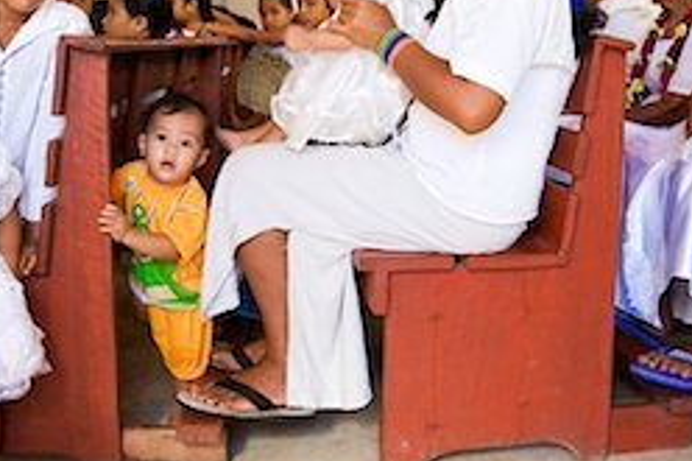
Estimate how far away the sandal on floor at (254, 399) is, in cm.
209.2
